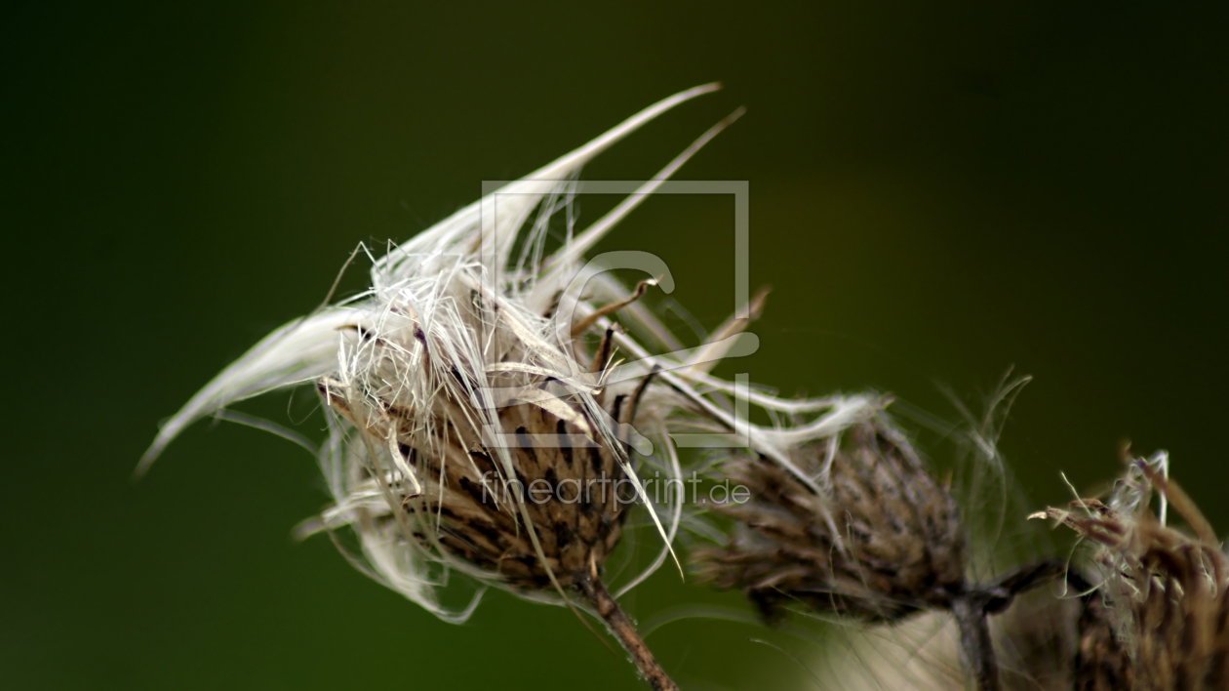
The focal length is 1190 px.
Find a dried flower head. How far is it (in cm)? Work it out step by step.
Position in the image: (506, 400)
Edges: (138, 468), (865, 400)
Span in pixels = sqrt((865 - 138)^2 + (468 - 400)^2) = 730 px
True span: about 4.3 cm
Depth = focal length * true span / span in pixels = 1190 * 4.3 / 730 = 7.0 cm
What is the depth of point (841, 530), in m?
0.071
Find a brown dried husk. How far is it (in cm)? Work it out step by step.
Position in the image: (842, 531)
Edges: (697, 551), (960, 526)
Span in pixels = sqrt((960 - 697)^2 + (551 - 526)^2) = 264 px
True span: about 1.6 cm
Depth = focal length * true span / span in pixels = 1190 * 1.6 / 264 = 7.2 cm
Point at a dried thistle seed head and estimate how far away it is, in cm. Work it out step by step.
Position in the image: (477, 479)
Edges: (325, 398), (622, 519)
Span in pixels = sqrt((622 - 325)^2 + (519 - 398)^2) = 321 px
True span: about 1.8 cm
Depth = focal length * true span / span in pixels = 1190 * 1.8 / 321 = 6.7 cm
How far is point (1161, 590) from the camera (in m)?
0.056
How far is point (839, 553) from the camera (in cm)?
7.0
